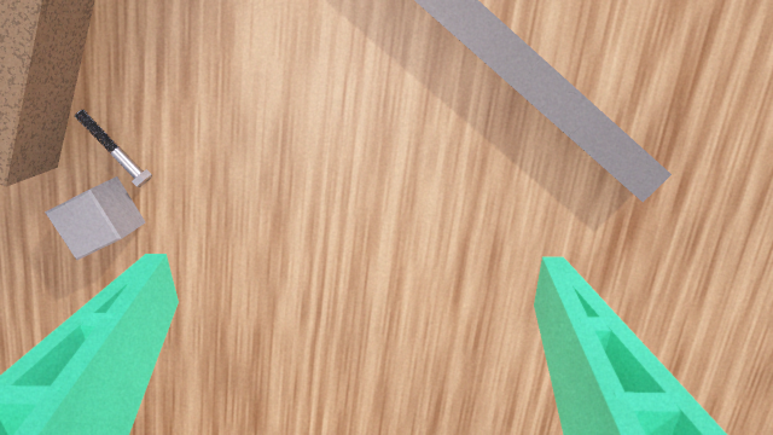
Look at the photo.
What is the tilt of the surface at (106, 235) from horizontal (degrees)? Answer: 2 degrees
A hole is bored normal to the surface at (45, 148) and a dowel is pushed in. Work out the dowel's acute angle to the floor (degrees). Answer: 0 degrees
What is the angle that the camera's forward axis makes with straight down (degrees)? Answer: 19 degrees
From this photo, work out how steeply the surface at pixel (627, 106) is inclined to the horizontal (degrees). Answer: 0 degrees
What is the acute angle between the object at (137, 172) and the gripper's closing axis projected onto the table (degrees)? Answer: 49 degrees
